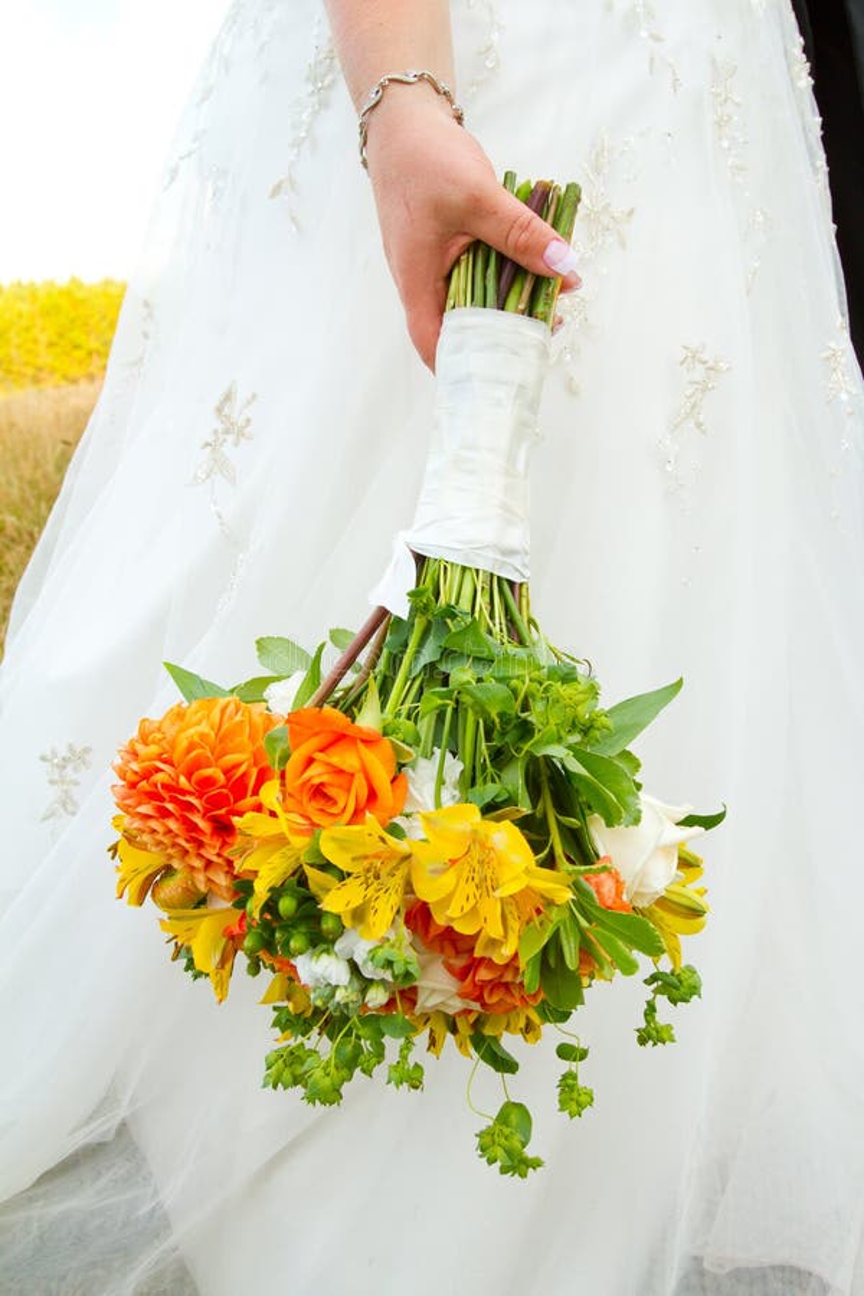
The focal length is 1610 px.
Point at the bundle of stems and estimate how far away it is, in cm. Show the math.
Pixel: (441, 573)
Edges: (424, 750), (545, 180)
Size in the image = sqrt((545 - 424)**2 + (750 - 180)**2) = 583 px
Real size ~ 28.1 cm
Depth = focal length * real size / size in the image = 1610 * 28.1 / 583 = 77.6 cm
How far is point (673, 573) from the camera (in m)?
0.902
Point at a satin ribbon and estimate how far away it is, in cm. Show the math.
Pixel: (475, 451)
Edges: (406, 615), (510, 313)
Size in the image = sqrt((510 - 406)**2 + (615 - 313)**2) = 319 px
Real size ~ 16.0 cm
Depth = focal length * real size / size in the image = 1610 * 16.0 / 319 = 80.8 cm
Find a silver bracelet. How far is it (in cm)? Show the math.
Pixel: (402, 81)
Edges: (357, 120), (444, 82)
Size in the image = sqrt((444 - 357)**2 + (120 - 82)**2) = 95 px
Real size ~ 5.0 cm
Depth = focal length * real size / size in the image = 1610 * 5.0 / 95 = 84.7 cm
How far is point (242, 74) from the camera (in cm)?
106.6
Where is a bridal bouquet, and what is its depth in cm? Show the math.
Pixel: (422, 786)
Edges: (386, 1074), (509, 174)
Size in the image = sqrt((509 - 386)**2 + (1074 - 174)**2) = 908 px
Real size ~ 39.2 cm
Depth = focal length * real size / size in the image = 1610 * 39.2 / 908 = 69.5 cm
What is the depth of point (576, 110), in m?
0.931
